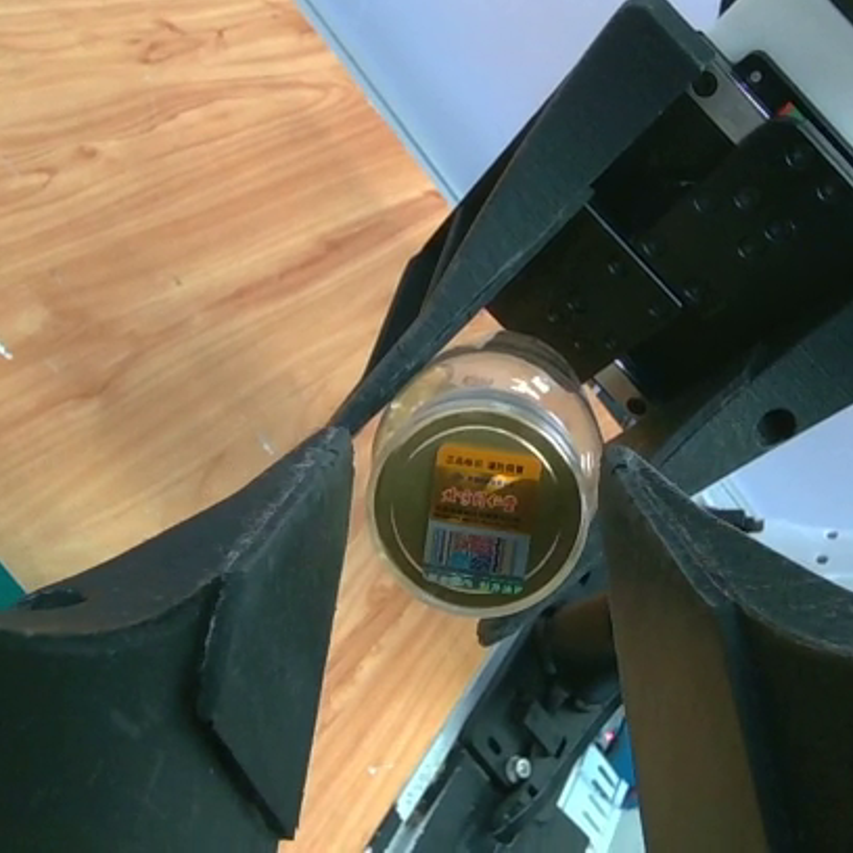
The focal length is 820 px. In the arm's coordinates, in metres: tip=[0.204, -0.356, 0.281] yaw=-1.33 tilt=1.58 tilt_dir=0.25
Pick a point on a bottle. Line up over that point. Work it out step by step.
Bottle: pixel (490, 444)
Where the gripper would land: (473, 460)
Gap right in the image ≈ -0.003 m
Gap up in the image ≈ -0.003 m
Image right, in the arm's axes = (cos(yaw), sin(yaw)) = (cos(-1.33), sin(-1.33)) = (0.238, -0.971)
Image up, in the arm's axes = (-sin(yaw), cos(yaw)) = (0.971, 0.238)
Move = gap right × image right + gap up × image up = -0.003 × (0.238, -0.971) + (-0.003) × (0.971, 0.238) = (-0.004, 0.002) m
Goal = tip + move = (0.204, -0.356) + (-0.004, 0.002) = (0.200, -0.354) m
Distance to move = √((-0.004)² + 0.002²) = 0.004 m
Lined up before moving (within 0.02 m)? 0.004 < 0.02, so yes
